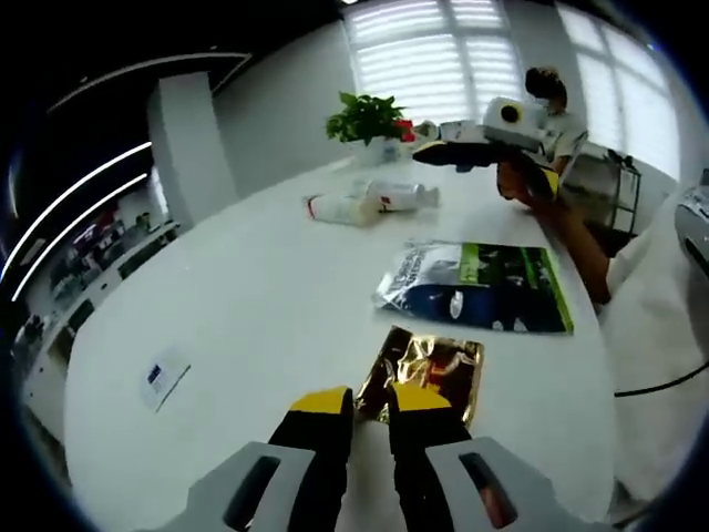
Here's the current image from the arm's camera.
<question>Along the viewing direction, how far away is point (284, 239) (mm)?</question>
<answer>356</answer>
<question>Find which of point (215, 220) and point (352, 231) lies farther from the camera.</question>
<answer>point (215, 220)</answer>
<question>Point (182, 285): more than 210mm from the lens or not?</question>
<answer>Yep.</answer>
